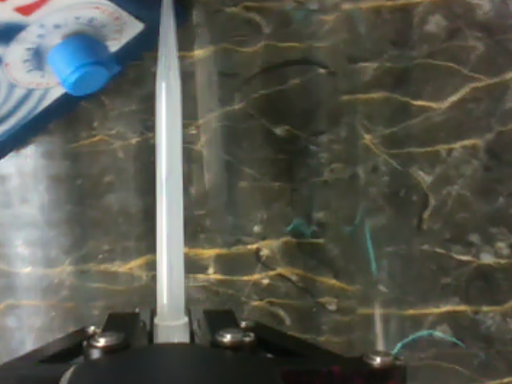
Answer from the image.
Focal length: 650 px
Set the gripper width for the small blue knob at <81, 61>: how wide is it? 0.022 metres.
